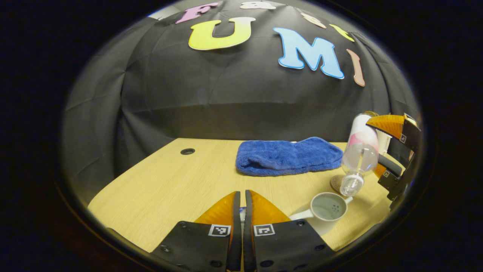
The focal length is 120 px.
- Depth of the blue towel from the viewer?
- 32.4 cm, roughly.
